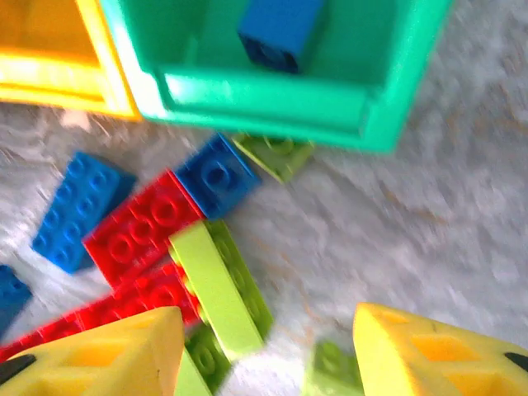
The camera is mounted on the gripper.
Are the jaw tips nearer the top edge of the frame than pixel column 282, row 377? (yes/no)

Yes

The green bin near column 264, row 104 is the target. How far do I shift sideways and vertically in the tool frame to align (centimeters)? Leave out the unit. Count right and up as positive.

[-0.1, 4.9]

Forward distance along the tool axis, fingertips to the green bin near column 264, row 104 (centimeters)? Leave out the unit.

7.5

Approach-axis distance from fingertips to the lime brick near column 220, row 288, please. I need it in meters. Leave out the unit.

0.048

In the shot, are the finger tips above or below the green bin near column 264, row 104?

Below

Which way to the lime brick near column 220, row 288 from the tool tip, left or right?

left

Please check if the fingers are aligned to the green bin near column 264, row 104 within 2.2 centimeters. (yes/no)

No

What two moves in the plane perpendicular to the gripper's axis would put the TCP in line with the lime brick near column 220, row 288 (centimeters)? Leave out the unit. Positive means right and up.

[-2.1, -3.0]

